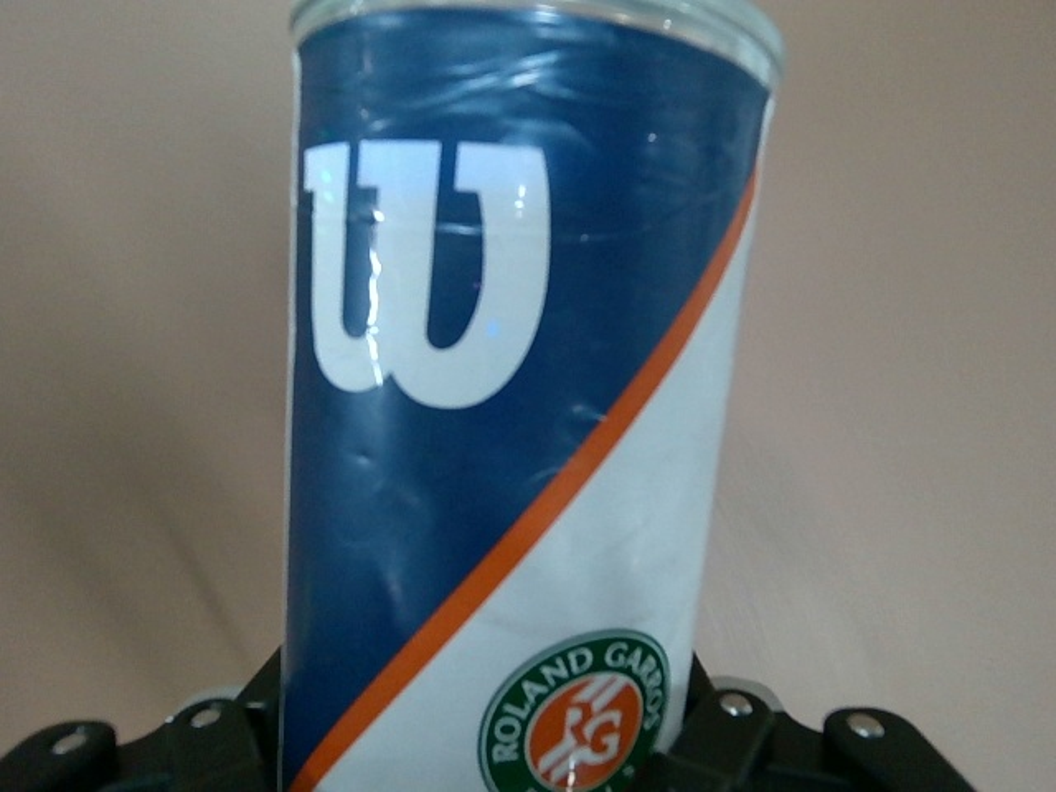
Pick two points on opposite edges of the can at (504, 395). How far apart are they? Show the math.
Actual span ≈ 6.6 cm
Opposite edges: (291, 392), (725, 399)
Apparent span = √((725 − 291)² + (399 − 392)²) = 434 px
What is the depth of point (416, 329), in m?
0.084
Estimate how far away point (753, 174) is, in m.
0.097
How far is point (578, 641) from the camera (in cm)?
8.9
